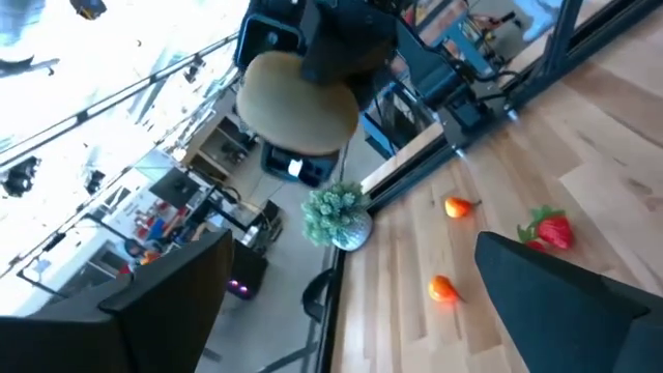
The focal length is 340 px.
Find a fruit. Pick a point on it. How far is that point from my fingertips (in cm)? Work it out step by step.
Where the fingertips would meet: pixel (364, 247), depth ~ 11.0 cm
Fruit: pixel (457, 206), depth ~ 50.9 cm
Forward = object depth - fingertip depth = 50.9 - 11.0 = 39.9 cm
Right of the fingertips ~ 17.8 cm
Down from the fingertips ~ 0.8 cm
Distance = sqrt(forward**2 + right**2 + down**2) = sqrt(39.9**2 + 17.8**2 + 0.8**2) = 43.7 cm
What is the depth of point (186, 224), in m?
4.247
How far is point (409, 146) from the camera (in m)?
0.811
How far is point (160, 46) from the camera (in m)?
4.275
